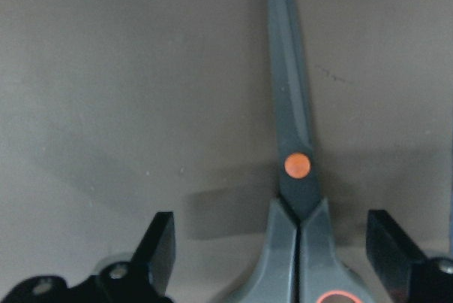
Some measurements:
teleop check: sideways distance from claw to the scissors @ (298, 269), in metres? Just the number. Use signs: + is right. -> 0.011
